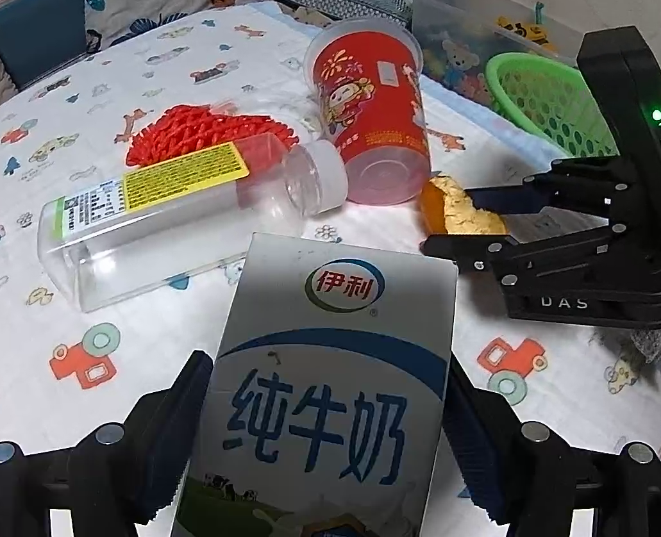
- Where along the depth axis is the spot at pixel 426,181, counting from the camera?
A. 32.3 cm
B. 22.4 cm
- B
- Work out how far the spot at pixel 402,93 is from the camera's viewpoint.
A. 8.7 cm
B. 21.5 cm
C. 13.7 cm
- B
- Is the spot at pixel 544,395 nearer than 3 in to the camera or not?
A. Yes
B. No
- B
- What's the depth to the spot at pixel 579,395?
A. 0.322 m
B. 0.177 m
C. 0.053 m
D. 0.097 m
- B
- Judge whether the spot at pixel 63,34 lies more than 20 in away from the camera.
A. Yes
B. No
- A
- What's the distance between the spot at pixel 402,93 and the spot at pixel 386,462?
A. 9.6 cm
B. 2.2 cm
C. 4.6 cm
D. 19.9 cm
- D
